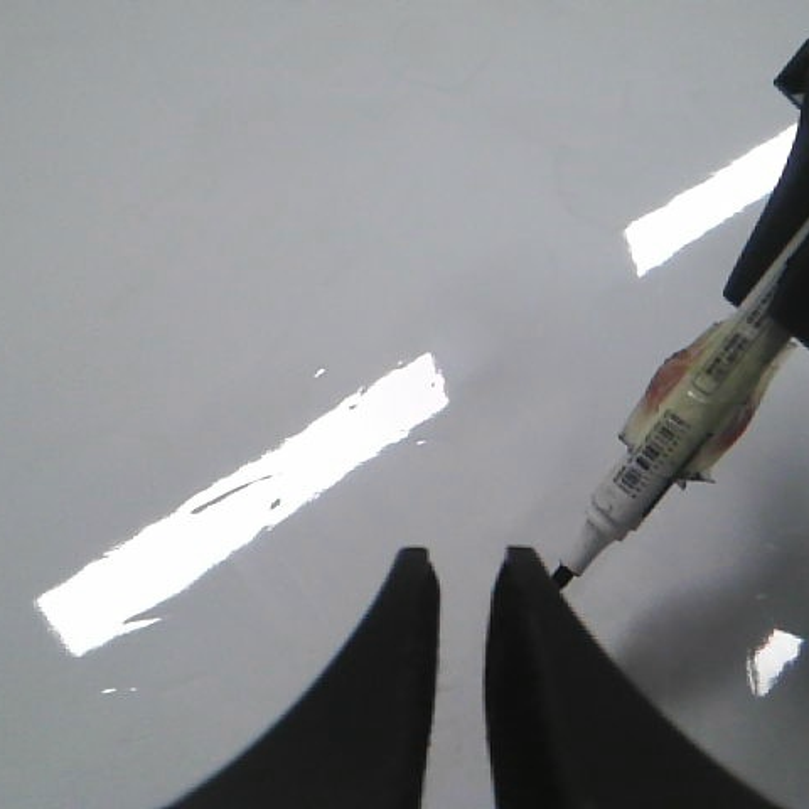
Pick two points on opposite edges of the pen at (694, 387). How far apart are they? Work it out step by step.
Real size ≈ 2.6 cm
Endpoints: (662, 366), (748, 423)
Size in pixels = √((748 − 662)² + (423 − 366)²) = 103 px
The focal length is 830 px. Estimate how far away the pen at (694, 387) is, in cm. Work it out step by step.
Depth = focal length × real size / size in pixels = 830 × 2.6 / 103 = 21.0 cm
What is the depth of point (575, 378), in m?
0.323
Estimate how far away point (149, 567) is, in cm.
25.0
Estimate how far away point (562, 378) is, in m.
0.322
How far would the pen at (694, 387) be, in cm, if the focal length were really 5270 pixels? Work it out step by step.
Depth = focal length × real size / size in pixels = 5270 × 2.6 / 103 = 133.0 cm
